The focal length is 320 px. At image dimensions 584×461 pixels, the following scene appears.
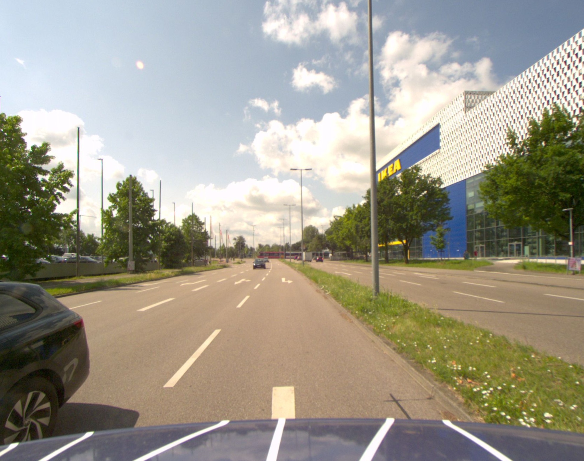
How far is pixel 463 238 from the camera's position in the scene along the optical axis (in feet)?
208

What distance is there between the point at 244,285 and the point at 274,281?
3116 mm

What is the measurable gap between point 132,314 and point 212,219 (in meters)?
66.2

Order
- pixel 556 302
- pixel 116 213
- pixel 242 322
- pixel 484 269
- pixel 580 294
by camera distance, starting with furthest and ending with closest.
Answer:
pixel 116 213 → pixel 484 269 → pixel 580 294 → pixel 556 302 → pixel 242 322

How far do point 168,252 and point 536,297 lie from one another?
42757 millimetres

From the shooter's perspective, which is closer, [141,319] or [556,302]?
[141,319]

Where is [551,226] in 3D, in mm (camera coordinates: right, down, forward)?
(22332, -222, 28649)

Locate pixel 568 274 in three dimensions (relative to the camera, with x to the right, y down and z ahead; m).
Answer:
(19.40, 3.20, 23.05)

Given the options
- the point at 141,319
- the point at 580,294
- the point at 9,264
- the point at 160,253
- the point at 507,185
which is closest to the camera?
the point at 141,319

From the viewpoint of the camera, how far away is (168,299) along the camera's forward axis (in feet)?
42.1

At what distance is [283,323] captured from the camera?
25.3ft

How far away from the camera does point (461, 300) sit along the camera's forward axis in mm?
11555

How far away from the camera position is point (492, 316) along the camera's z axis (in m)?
8.37

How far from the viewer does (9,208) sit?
676 inches

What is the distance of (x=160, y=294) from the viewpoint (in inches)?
586

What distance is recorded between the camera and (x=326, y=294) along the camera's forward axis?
1211 centimetres

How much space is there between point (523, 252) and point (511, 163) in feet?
84.9

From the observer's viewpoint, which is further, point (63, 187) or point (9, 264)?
point (63, 187)

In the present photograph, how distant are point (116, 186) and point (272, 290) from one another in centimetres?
2646

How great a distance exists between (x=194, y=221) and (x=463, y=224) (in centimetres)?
5155

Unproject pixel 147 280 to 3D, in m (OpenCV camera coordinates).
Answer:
(-10.71, 3.72, 23.08)

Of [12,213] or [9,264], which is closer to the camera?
[12,213]

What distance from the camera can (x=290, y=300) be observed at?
463 inches
